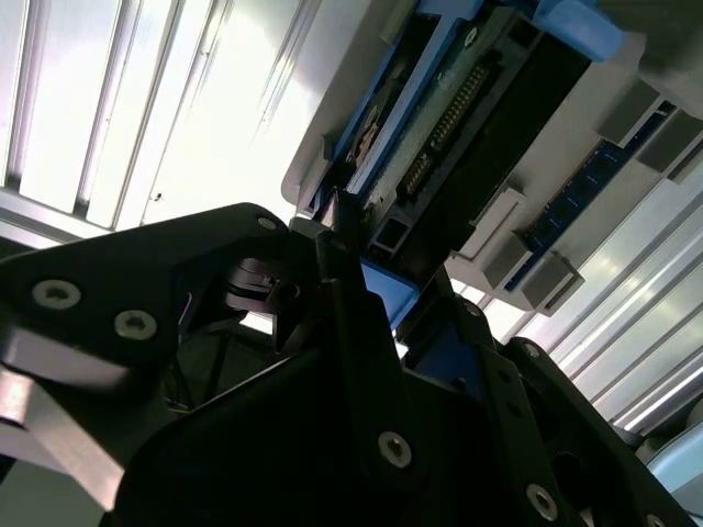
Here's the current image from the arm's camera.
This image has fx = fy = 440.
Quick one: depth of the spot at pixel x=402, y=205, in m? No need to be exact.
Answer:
About 0.13 meters.
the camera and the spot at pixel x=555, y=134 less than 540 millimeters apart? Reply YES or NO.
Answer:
YES
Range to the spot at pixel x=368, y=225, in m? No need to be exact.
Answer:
Around 0.14 meters.
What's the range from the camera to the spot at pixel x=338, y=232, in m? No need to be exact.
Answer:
I'd estimate 0.13 meters.
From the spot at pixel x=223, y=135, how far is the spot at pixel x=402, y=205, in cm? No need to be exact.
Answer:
17 centimeters
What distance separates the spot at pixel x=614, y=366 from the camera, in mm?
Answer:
Estimated at 370 millimeters.
